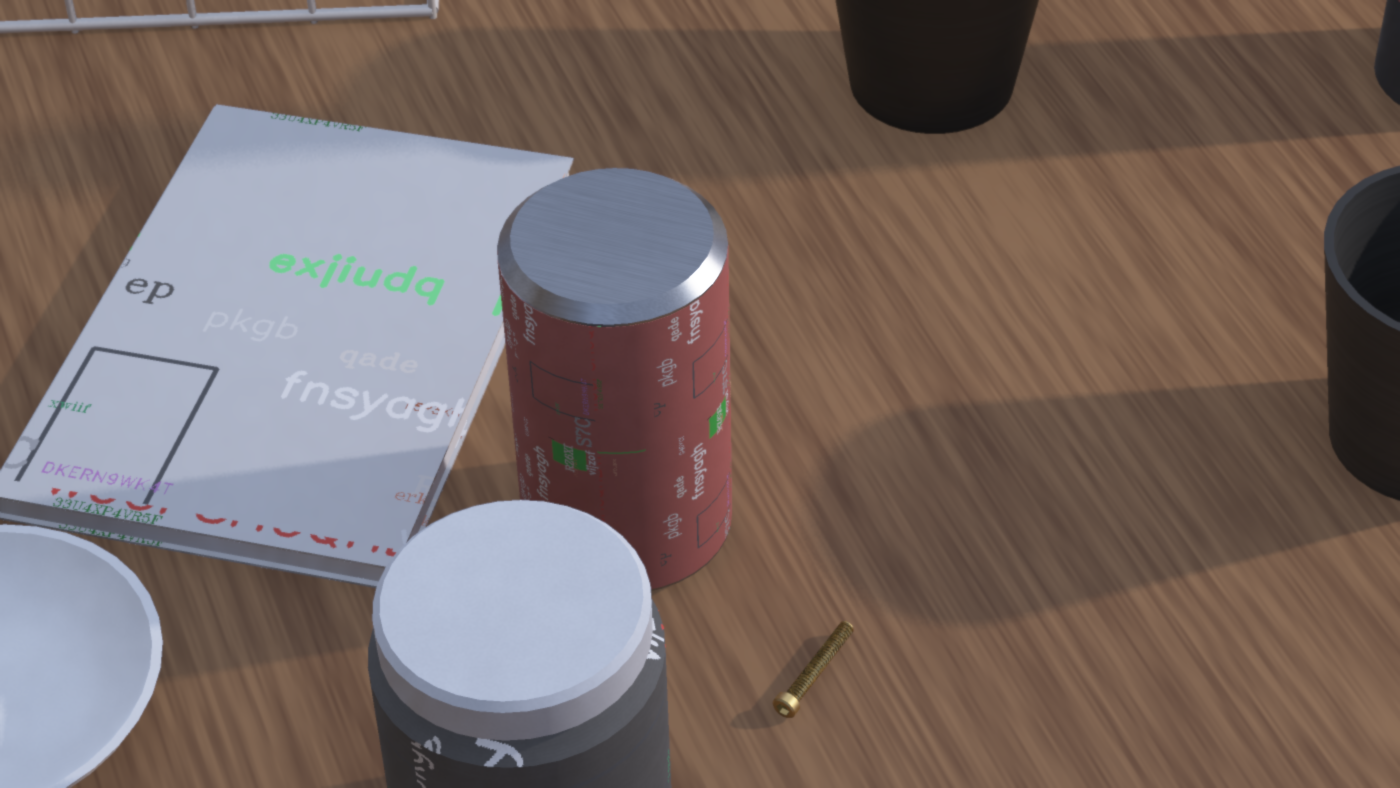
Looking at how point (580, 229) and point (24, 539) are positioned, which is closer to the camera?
point (580, 229)

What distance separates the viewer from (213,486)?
0.872 m

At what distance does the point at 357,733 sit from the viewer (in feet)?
2.678

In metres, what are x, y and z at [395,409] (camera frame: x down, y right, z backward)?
(0.005, -0.099, -0.895)

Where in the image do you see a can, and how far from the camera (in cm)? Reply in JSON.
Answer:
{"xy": [623, 360], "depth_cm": 77.7}

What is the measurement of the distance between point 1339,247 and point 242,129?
392 millimetres

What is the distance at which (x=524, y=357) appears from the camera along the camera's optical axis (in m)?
0.793

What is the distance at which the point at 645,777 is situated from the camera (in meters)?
0.724

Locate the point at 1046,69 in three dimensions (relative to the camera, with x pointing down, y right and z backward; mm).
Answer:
(-121, 129, -1031)

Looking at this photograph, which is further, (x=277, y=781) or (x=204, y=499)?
(x=204, y=499)

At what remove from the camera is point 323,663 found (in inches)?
32.88

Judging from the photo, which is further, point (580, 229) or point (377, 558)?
point (377, 558)

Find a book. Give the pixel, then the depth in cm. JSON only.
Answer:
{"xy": [283, 349], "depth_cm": 91.6}

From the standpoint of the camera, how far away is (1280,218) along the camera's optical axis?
0.970 meters

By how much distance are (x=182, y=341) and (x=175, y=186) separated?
80mm

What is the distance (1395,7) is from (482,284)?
0.345 metres

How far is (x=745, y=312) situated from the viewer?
94.1cm

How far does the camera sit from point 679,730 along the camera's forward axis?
2.673 feet

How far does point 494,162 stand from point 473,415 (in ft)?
0.381
